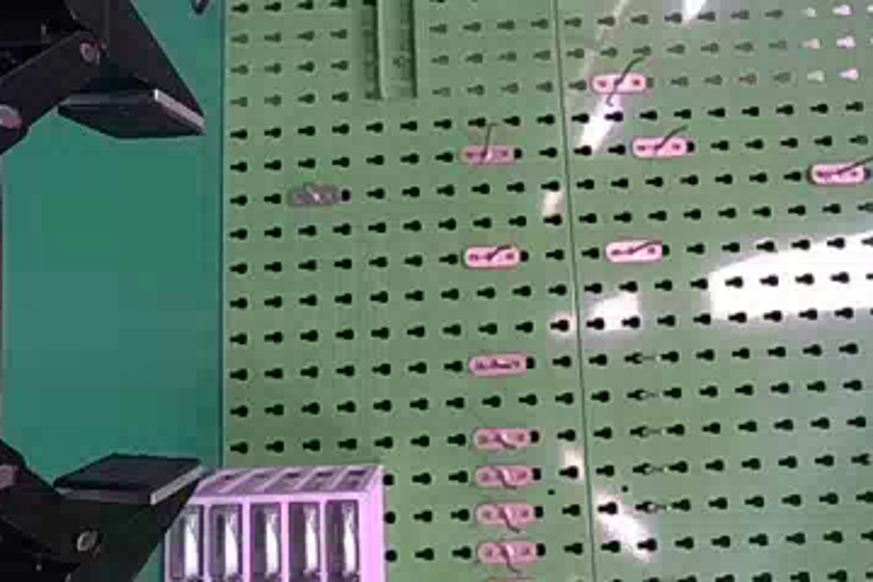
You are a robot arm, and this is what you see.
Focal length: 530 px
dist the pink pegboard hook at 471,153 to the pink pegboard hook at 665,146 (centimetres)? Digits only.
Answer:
28.1
